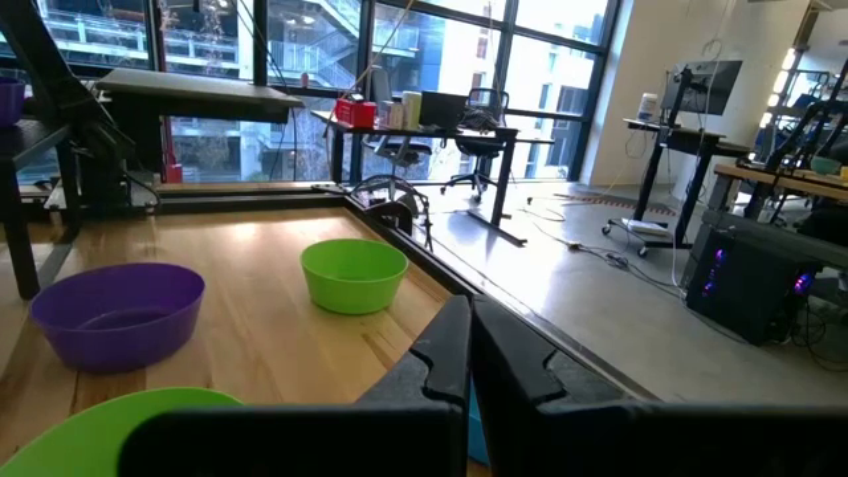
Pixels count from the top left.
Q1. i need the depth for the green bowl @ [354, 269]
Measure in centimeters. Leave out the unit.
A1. 52.6

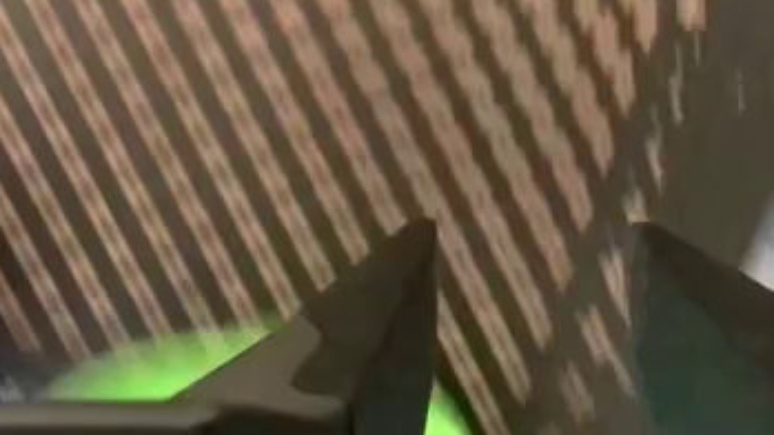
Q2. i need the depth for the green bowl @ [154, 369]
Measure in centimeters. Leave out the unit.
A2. 19.2

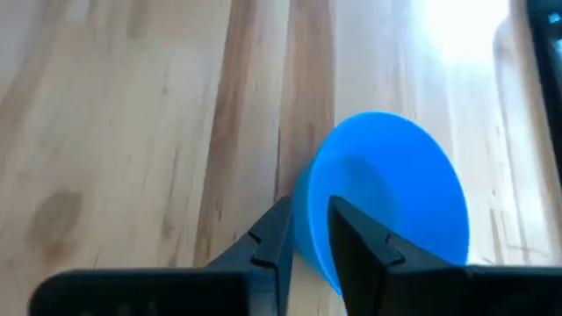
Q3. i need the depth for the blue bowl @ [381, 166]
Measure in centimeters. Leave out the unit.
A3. 19.0

